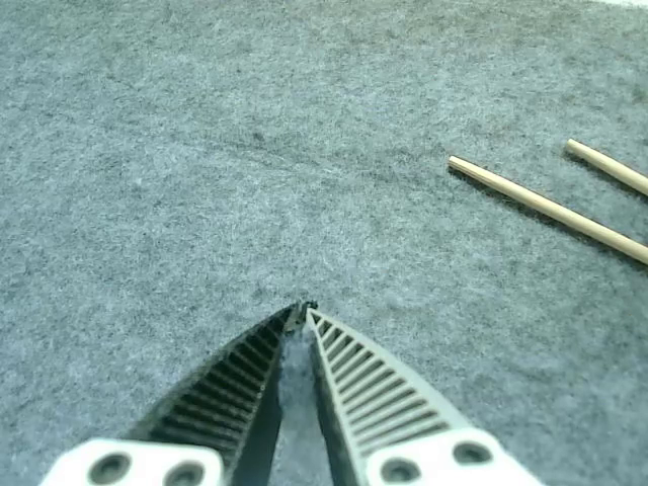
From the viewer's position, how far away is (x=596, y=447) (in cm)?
14.5

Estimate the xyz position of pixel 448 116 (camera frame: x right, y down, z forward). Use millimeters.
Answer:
(58, -60, 213)

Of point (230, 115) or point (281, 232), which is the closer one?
point (281, 232)

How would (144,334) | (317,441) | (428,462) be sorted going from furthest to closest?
(144,334), (317,441), (428,462)

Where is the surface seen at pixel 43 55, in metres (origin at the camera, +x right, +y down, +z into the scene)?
(-0.167, -0.113, 0.272)

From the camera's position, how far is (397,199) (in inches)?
7.70

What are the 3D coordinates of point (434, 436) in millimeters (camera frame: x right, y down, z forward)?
(17, 30, 72)

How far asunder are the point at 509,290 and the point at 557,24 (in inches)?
5.99

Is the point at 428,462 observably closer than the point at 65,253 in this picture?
Yes

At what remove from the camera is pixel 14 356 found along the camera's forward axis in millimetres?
182

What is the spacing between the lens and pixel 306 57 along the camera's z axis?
244 mm

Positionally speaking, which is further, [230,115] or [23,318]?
[230,115]

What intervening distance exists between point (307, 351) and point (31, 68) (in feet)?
0.868

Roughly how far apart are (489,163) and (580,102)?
2.14 inches

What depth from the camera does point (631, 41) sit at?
0.733 feet

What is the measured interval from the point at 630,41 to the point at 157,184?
24.0cm

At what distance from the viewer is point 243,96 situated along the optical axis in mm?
236

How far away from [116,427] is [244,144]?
13.2 centimetres

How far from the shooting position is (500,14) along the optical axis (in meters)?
0.242

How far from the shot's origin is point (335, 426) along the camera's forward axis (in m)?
0.083

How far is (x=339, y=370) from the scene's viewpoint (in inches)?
3.70

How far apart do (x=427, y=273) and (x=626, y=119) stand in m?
0.116

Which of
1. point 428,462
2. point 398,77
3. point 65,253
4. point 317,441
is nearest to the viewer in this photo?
point 428,462
